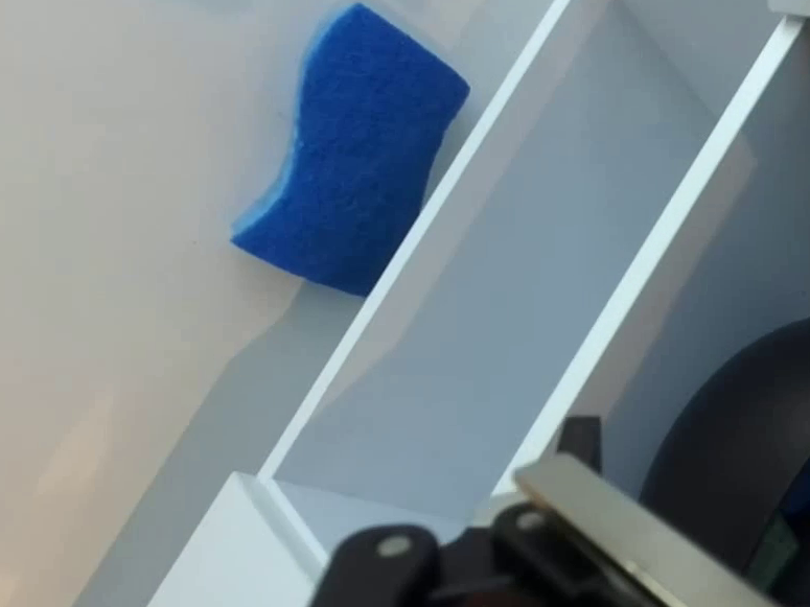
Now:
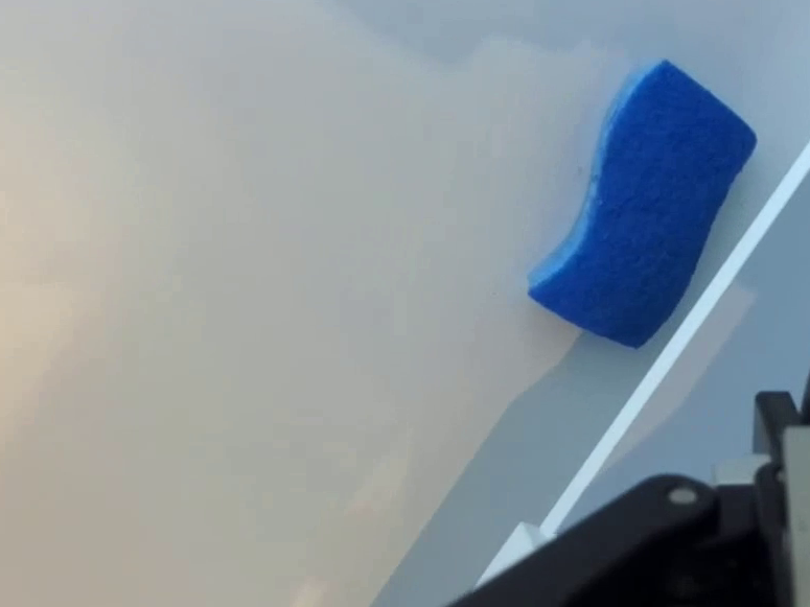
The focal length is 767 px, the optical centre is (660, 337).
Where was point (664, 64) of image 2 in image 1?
[357, 6]
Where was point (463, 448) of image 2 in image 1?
[178, 410]
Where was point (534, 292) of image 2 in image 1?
[238, 239]
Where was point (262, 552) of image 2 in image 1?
out of view
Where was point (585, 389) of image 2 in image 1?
[315, 342]
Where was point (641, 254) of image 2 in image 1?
[354, 198]
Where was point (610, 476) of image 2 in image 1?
[331, 416]
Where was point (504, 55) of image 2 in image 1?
out of view
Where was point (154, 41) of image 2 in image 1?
out of view
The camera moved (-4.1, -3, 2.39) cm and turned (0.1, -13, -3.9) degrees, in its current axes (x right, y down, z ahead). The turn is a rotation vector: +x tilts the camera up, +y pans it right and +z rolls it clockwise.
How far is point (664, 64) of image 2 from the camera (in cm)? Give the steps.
Same point in image 1: (357, 6)
Lens distortion: small
Without the rotation = (357, 6) rotated by (-0.1, 13, 3.9) degrees = (566, 13)
Disparity in x = 566 − 664 = -98 px
Pixels from centre = 566 − 660 = -94 px
Depth = (focal length × move right − pixels from centre × move ahead) / disparity = (767 × (-4.1) − (-94) × 2.39) / (-98) = (-3144.7 − (-224.66)) / (-98) = -2920.04 / (-98) = 29.8 cm
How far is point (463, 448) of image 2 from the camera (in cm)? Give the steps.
Same point in image 1: (178, 410)
Lens distortion: small
Without the rotation = (178, 410) rotated by (-0.1, 13, 3.9) degrees = (390, 380)
Disparity in x = 390 − 463 = -73 px
Pixels from centre = 390 − 660 = -270 px
Depth = (focal length × move right − pixels from centre × move ahead) / disparity = (767 × (-4.1) − (-270) × 2.39) / (-73) = (-3144.7 − (-645.3)) / (-73) = -2499.4 / (-73) = 34.2 cm
